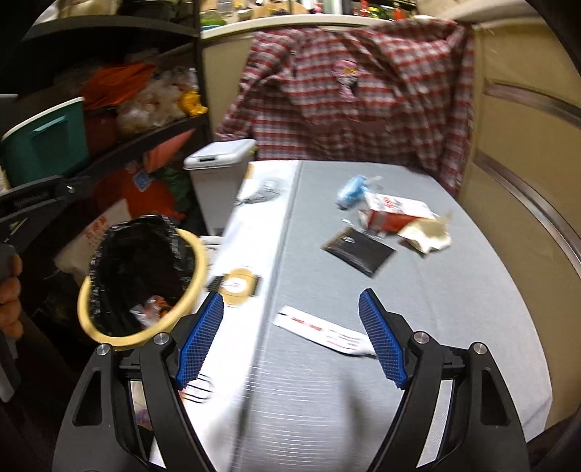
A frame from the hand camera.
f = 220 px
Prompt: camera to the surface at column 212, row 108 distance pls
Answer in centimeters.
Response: 73.4

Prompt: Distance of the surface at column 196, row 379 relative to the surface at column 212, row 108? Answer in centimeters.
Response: 88.5

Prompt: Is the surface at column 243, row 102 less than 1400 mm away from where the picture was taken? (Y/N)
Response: Y.

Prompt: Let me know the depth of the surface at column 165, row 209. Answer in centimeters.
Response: 65.7

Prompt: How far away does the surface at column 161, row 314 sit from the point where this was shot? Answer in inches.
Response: 17.1

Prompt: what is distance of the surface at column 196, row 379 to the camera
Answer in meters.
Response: 0.171

